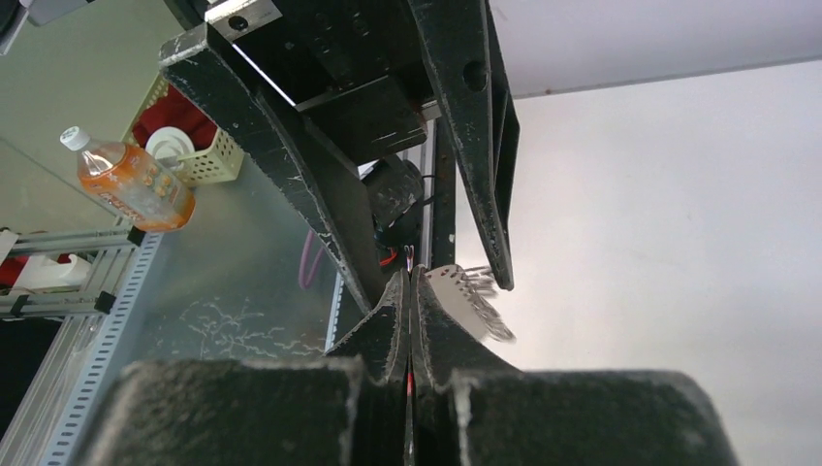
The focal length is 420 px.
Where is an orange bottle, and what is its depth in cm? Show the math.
Location: (121, 175)
Edge pixels: (107, 202), (143, 151)
Apparent size = sqrt((143 - 107)^2 + (202 - 151)^2) = 62 px
Actual size ≈ 9.3 cm
Depth = focal length * actual size / apparent size = 420 * 9.3 / 62 = 63.0 cm
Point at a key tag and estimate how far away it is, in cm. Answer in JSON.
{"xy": [460, 285], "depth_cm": 17.7}
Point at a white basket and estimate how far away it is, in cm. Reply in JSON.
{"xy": [212, 164], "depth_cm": 69.1}
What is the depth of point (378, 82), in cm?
15.8
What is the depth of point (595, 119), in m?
0.635
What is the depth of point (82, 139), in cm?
56.0
